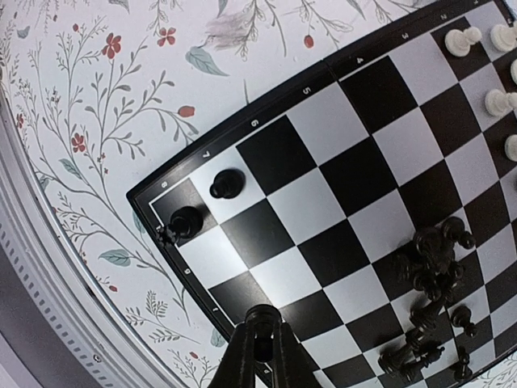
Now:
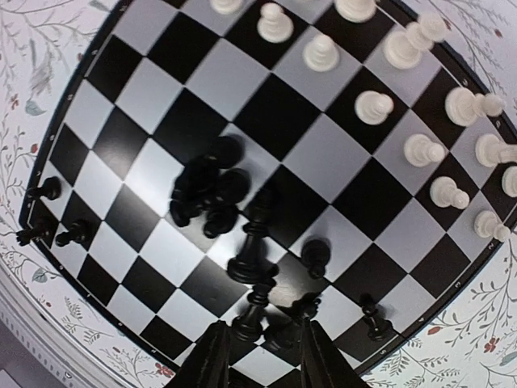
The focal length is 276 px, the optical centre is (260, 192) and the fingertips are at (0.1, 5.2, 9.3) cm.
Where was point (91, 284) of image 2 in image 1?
[228, 299]
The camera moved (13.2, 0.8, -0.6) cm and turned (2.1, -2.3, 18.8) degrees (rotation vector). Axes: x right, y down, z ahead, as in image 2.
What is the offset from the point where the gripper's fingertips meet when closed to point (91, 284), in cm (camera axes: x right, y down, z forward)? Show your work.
Match in image 1: (228, 299)
Lens distortion: too large to triangulate
Estimated depth: about 16.6 cm
Right of the camera: about -12.1 cm
Down from the camera: about 6.6 cm
From the fingertips = (right, down, depth) - fingertips = (-12.1, 6.6, 16.6) - (0.1, 5.2, 9.3) = (-12.2, 1.4, 7.3) cm
Between the fingers? no
